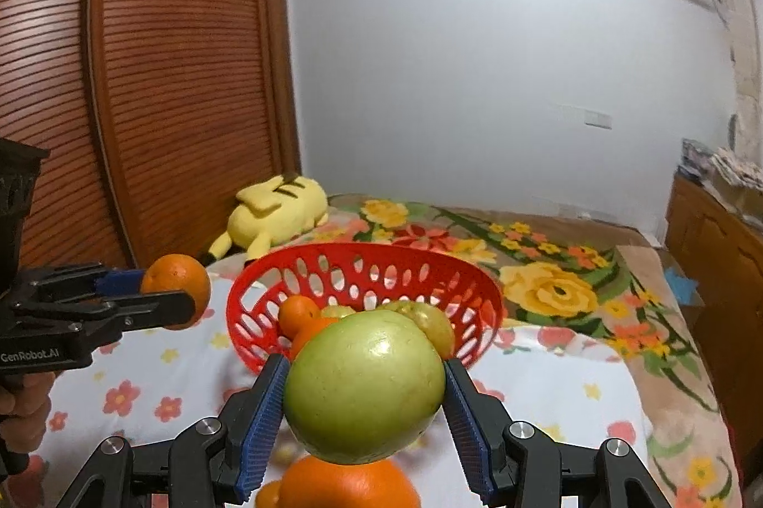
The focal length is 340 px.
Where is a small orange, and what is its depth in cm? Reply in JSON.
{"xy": [297, 309], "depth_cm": 33.4}
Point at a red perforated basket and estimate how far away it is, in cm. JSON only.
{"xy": [362, 277], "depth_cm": 40.6}
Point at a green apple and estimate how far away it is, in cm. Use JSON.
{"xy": [365, 386], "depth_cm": 9.5}
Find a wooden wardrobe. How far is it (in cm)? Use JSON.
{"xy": [149, 59], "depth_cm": 65.0}
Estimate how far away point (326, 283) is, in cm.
39.9
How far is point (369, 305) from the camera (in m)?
0.409
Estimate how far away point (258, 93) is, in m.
1.102
